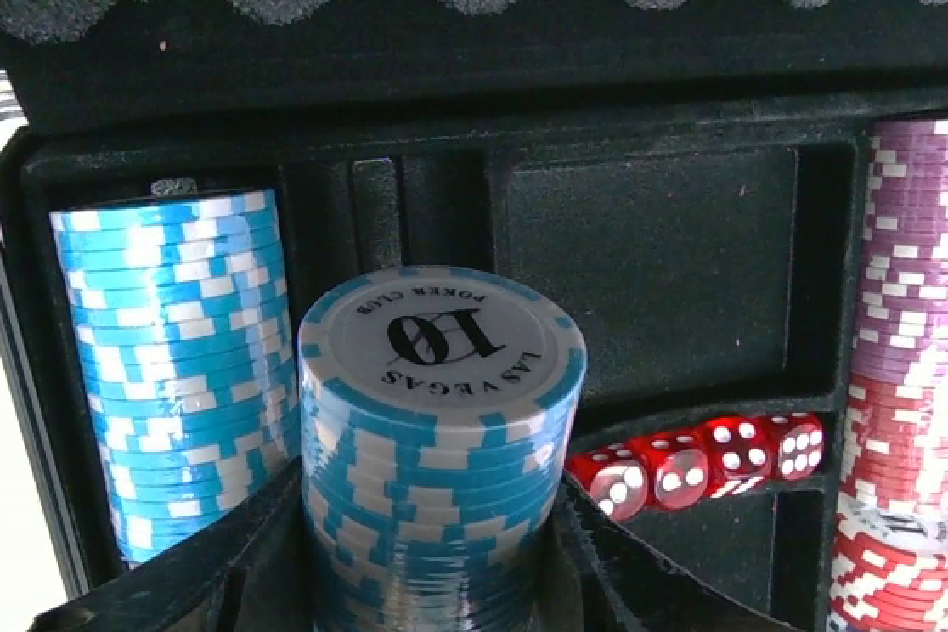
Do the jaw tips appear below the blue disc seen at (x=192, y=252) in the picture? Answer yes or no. Yes
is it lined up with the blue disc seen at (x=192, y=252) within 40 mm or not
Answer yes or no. No
